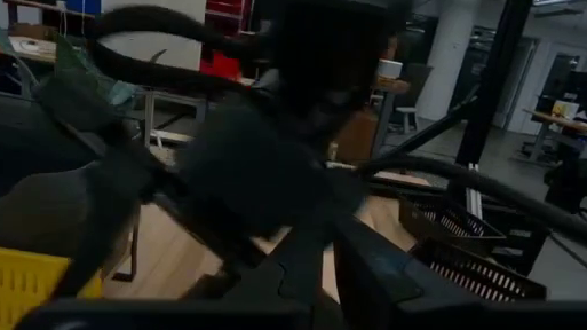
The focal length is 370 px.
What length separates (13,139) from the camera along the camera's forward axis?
37.6cm

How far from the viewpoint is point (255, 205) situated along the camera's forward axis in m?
0.149

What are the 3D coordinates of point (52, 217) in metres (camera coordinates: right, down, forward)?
(-0.168, 0.036, 0.257)

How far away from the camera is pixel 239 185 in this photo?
150 millimetres

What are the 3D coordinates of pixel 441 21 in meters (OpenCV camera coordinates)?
(1.954, -1.899, 4.856)

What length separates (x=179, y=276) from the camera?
0.445 m

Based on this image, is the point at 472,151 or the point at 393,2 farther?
the point at 472,151

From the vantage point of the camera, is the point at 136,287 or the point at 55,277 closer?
the point at 55,277

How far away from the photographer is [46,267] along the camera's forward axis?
0.258 meters

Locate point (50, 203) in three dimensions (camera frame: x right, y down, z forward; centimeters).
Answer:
(-16.6, 2.6, 25.4)

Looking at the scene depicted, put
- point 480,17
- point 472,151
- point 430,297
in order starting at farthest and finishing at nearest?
point 480,17
point 472,151
point 430,297

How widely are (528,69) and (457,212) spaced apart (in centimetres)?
530.4

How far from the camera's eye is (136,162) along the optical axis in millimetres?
175

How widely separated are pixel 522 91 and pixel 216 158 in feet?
19.517

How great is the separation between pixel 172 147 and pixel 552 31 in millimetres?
5799

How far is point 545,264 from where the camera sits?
8.951 ft

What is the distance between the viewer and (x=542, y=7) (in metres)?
4.893

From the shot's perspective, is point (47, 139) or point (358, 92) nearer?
point (358, 92)

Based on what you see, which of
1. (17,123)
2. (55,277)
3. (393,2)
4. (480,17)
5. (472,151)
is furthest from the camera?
(480,17)

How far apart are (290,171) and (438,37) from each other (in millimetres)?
5403

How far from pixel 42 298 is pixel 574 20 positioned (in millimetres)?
6334

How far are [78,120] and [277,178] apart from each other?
0.097m

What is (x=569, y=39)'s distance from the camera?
4869mm
